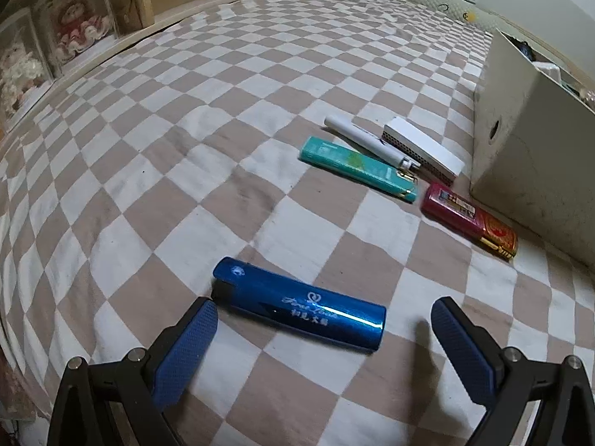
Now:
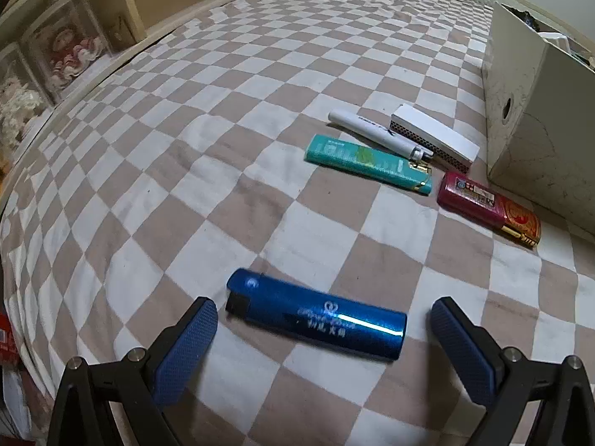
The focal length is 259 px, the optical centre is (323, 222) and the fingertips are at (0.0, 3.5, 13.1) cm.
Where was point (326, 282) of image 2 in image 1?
[310, 274]
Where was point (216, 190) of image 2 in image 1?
[210, 177]
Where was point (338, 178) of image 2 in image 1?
[328, 179]
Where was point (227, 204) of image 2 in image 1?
[221, 192]
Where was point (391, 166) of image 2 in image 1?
[380, 173]
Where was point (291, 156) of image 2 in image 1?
[286, 154]
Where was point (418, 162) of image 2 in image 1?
[406, 172]
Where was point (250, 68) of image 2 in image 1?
[252, 67]
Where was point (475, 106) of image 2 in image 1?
[464, 126]
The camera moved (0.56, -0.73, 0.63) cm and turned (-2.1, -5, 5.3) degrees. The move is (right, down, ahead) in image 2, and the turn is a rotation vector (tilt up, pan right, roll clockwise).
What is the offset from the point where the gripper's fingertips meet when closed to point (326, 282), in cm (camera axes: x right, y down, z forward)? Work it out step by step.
In image 1: (310, 274)
Lens distortion: small
With the camera's turn undone = (310, 274) rotated by (2.1, 5, -5.3) degrees = (337, 264)
Parallax in y = 264 - 282 = -18 px
Pixels from centre = 264 - 222 = 42 px
Depth = (focal length * move down - pixels from centre * move ahead) / parallax = (259 * (-0.73) - 42 * 0.63) / (-18) = (-189.07 - 26.46) / (-18) = -215.53 / (-18) = 12.0 cm
Right of the camera = (x - centre x) * depth / focal length = (326 - 323) * 12.0 / 259 = 0.1 cm
Down from the camera = (y - centre y) * depth / focal length = (282 - 222) * 12.0 / 259 = 2.8 cm
From the fingertips = (right, down, depth) - fingertips = (0.1, 2.8, 12.0) - (0.0, 3.5, 13.1) = (0.1, -0.7, -1.1) cm
Between the fingers? yes
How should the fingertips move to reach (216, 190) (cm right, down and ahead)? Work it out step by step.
In image 1: (210, 177)
Lens distortion: too large to triangulate
Estimated depth: about 14.1 cm
Right of the camera: about -6.3 cm
Down from the camera: about -1.9 cm
From the fingertips = (right, down, depth) - fingertips = (-6.3, -1.9, 14.1) - (0.0, 3.5, 13.1) = (-6.3, -5.4, 1.0) cm
Between the fingers? no
